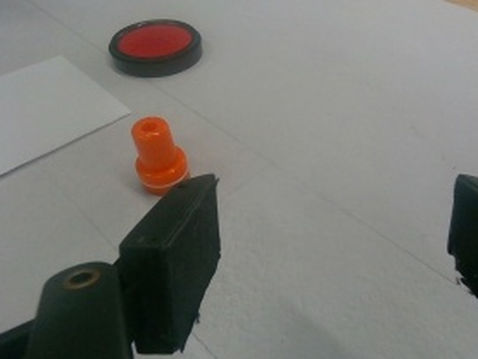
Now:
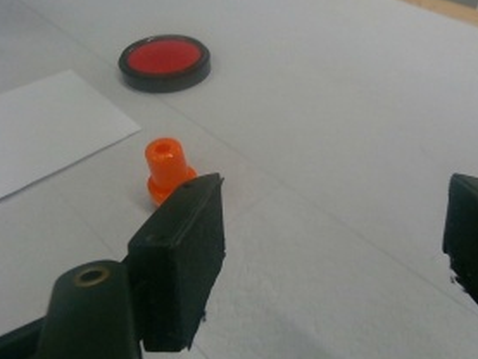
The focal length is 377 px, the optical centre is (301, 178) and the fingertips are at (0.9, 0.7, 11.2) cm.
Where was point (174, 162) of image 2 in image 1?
[160, 141]
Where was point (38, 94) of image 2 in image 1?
[28, 79]
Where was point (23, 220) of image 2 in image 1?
[11, 201]
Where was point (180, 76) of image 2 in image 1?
[171, 60]
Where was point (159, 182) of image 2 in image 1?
[147, 162]
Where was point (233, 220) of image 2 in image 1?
[226, 201]
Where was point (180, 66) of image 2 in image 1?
[171, 50]
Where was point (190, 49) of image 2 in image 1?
[181, 33]
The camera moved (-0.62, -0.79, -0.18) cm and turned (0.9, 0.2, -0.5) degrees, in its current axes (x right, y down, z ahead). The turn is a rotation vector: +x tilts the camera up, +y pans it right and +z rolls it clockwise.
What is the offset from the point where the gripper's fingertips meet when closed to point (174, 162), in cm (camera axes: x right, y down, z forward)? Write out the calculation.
Match in image 1: (160, 141)
Lens distortion: small
With the camera's turn undone = (160, 141) rotated by (-0.9, -0.2, 0.5) degrees = (159, 146)
Parallax in y = 146 − 162 = -16 px
Pixels from centre = 146 − 178 = -32 px
Depth = (focal length × move down − pixels from centre × move ahead) ÷ parallax = (377 × (-0.79) − (-32) × (-0.18)) ÷ (-16) = (-297.83 − 5.76) ÷ (-16) = -303.59 ÷ (-16) = 19.0 cm
Right of the camera = (x − centre x) × depth ÷ focal length = (174 − 301) × 19.0 ÷ 377 = -6.4 cm
Down from the camera = (y − centre y) × depth ÷ focal length = (162 − 178) × 19.0 ÷ 377 = -0.8 cm
Offset = (right, down, depth) − fingertips = (-6.4, -0.8, 19.0) − (0.9, 0.7, 11.2) = (-7.3, -1.5, 7.8) cm
Between the fingers? no
